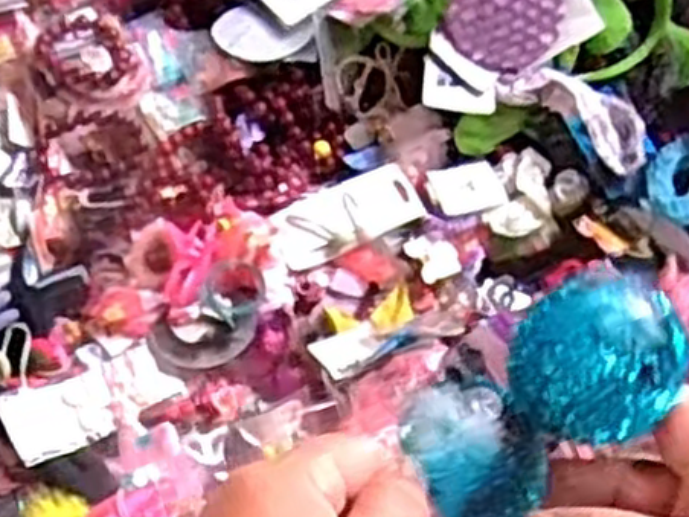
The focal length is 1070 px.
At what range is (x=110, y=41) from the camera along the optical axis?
3.242 feet

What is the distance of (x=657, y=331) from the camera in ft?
1.076

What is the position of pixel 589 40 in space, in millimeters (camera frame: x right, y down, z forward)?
(215, -192, 986)

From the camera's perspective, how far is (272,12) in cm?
100.0

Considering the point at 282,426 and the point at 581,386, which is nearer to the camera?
the point at 581,386

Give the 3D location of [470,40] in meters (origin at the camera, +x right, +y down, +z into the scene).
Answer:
(0.108, -0.189, 0.964)

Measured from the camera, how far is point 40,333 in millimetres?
903

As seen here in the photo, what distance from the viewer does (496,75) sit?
3.176 ft

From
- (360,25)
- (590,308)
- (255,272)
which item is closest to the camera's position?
(590,308)

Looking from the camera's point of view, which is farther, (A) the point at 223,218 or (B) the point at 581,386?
(A) the point at 223,218

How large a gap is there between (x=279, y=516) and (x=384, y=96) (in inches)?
30.43

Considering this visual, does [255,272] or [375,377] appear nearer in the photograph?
[375,377]

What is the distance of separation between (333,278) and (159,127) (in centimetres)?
20.4

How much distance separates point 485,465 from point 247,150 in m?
0.680

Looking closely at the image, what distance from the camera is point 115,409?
87.5cm

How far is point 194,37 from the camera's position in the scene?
1023 millimetres

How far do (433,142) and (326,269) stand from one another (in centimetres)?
16.3

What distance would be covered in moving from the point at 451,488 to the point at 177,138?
0.671 metres

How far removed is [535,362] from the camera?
0.346 metres

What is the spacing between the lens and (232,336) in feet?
2.980

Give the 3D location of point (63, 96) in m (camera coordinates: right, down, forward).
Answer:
(-0.249, -0.143, 0.940)

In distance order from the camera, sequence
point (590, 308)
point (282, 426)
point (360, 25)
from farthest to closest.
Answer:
point (360, 25)
point (282, 426)
point (590, 308)

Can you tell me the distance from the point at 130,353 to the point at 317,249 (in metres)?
0.186
